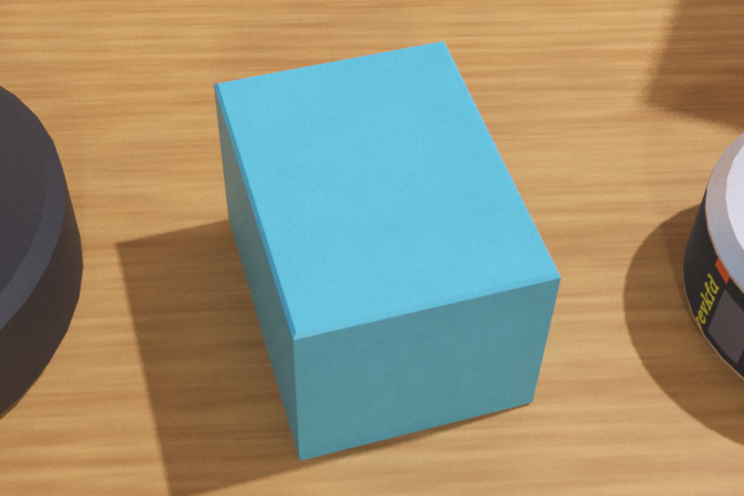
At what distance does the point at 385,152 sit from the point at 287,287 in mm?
45

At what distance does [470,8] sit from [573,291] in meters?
0.118

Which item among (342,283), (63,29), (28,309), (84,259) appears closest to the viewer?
(342,283)

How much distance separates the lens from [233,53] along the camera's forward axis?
0.386 meters

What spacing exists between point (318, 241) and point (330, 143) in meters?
0.030

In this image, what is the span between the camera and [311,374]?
0.267 meters

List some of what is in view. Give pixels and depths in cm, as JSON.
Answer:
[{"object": "block", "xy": [382, 247], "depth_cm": 26.9}]

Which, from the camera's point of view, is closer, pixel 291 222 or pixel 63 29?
pixel 291 222

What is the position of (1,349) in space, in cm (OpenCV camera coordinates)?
(-8.6, 2.4, 28.4)

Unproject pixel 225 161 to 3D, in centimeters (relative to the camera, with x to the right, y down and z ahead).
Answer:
(-3.7, -2.2, 31.4)

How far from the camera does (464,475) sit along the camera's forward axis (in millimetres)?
294

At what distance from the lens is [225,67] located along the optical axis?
1.252 ft

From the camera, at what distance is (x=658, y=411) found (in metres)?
0.306

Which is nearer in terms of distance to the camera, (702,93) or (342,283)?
(342,283)

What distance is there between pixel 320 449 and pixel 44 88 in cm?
15.4

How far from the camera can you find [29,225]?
294 mm

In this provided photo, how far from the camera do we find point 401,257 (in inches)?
10.54

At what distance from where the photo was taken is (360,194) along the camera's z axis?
0.279 meters
